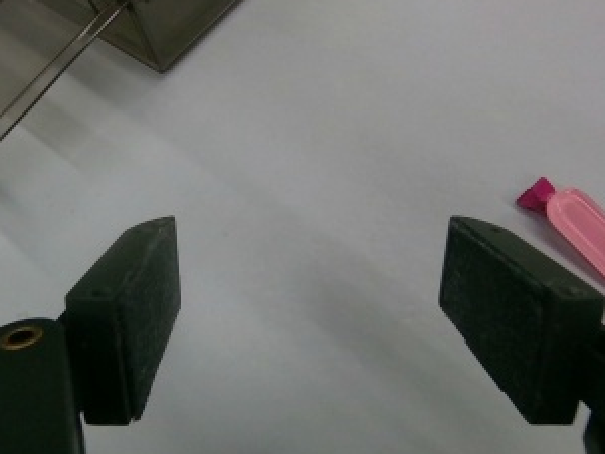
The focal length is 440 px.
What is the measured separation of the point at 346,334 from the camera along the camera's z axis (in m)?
0.146

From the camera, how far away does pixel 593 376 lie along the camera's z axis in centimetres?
6.9

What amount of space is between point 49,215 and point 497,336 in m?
0.161

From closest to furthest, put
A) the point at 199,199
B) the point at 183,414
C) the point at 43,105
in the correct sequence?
1. the point at 183,414
2. the point at 199,199
3. the point at 43,105

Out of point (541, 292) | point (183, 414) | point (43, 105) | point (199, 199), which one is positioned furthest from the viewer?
point (43, 105)

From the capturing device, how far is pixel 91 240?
0.161 metres

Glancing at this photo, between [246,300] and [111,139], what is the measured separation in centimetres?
9.2

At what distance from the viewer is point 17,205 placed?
0.551ft

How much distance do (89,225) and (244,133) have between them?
0.071 metres

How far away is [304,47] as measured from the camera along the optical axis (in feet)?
0.641

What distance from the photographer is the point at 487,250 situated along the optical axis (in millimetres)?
84

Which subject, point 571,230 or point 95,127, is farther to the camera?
point 95,127

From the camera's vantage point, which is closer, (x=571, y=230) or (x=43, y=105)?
(x=571, y=230)

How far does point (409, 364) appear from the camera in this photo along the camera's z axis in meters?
0.142

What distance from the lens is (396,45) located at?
7.65 inches

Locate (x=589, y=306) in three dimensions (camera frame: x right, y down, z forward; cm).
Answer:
(4.3, 1.2, 6.9)

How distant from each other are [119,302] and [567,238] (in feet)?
0.476

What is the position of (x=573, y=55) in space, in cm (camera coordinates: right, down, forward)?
(11.4, -7.3, 18.9)

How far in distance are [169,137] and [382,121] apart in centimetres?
8.8

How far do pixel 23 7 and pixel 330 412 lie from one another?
0.790 ft

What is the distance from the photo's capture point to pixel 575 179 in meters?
0.166

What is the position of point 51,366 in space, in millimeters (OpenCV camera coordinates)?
(-35, 19, 58)

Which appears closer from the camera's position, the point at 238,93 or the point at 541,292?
the point at 541,292
